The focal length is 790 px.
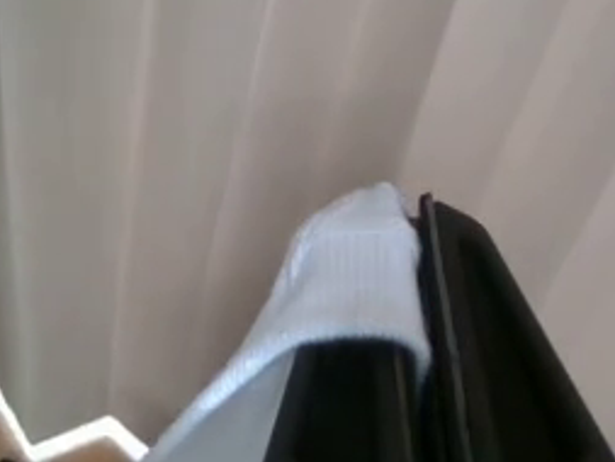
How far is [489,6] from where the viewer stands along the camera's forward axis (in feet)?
2.122

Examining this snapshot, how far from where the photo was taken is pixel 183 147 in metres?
0.842

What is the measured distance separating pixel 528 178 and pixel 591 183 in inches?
2.28

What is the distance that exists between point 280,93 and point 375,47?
10.5 centimetres

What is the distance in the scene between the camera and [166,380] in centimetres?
109.6

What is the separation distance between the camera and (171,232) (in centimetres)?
92.7

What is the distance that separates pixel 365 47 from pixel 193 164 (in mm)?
239

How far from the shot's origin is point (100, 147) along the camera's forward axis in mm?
880

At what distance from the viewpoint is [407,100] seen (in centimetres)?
72.5

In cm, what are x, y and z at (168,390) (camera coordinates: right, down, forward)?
(-19.1, 22.3, 111.3)

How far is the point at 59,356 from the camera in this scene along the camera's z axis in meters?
1.090

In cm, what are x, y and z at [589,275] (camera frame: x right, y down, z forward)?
(29.1, 4.6, 80.4)

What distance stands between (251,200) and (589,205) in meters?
0.341

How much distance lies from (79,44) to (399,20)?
31.5cm

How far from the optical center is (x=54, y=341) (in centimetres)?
106.5

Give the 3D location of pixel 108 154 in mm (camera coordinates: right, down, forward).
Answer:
(-216, -83, 888)

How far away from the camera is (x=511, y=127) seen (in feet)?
2.344
